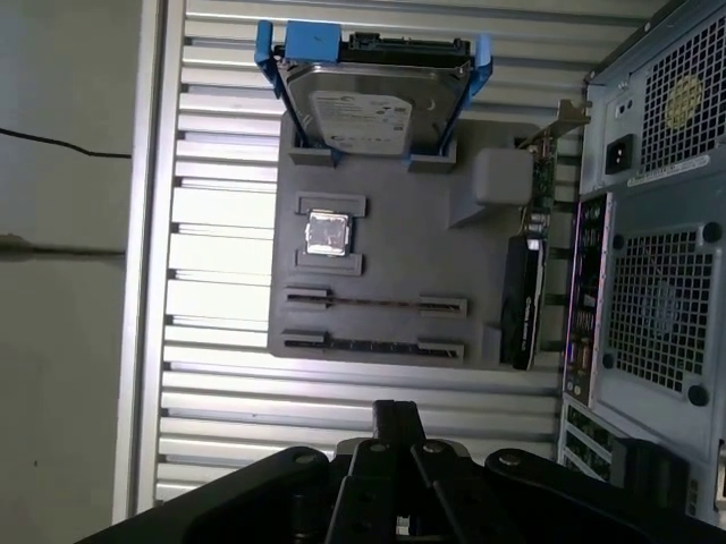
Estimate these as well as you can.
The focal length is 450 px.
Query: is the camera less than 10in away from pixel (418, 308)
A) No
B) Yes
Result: A)
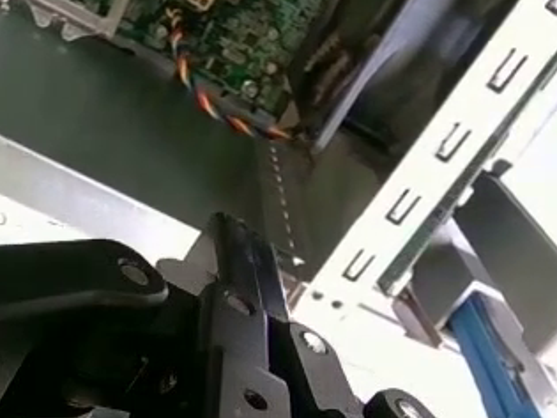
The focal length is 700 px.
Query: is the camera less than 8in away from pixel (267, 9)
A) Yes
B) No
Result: B)
